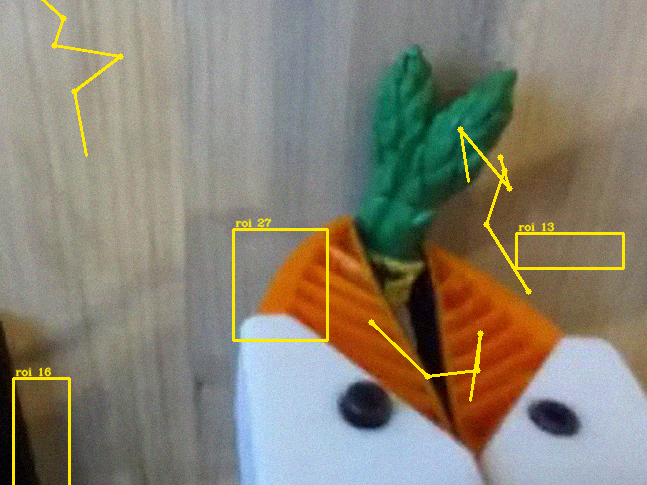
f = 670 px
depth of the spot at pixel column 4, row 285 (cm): 17.5
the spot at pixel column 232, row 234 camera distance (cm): 17.7
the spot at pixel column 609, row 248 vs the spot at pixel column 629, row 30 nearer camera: spot at pixel column 629, row 30
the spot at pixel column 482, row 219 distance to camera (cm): 18.4
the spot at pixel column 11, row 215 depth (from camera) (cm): 16.7
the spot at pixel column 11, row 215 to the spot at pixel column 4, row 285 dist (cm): 2.2
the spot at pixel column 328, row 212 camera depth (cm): 17.7
